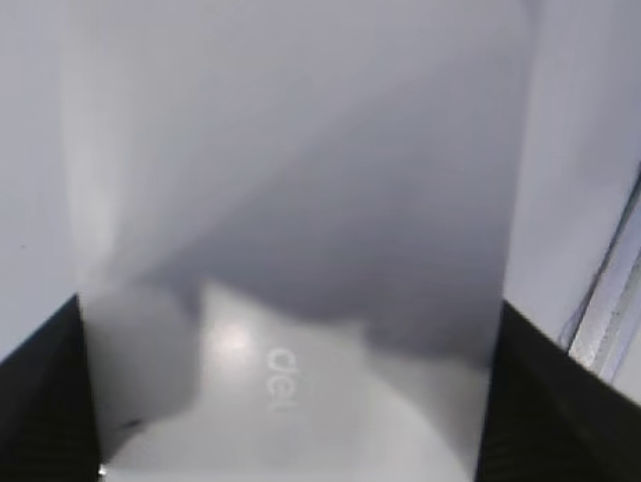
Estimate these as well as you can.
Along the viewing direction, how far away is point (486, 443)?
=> 10.6cm.
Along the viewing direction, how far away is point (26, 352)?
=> 9.4cm.
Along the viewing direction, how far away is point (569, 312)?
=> 25.1cm.
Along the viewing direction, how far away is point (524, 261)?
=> 24.3cm.
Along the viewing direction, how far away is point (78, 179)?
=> 23.2cm.
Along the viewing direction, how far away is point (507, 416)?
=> 9.7cm.
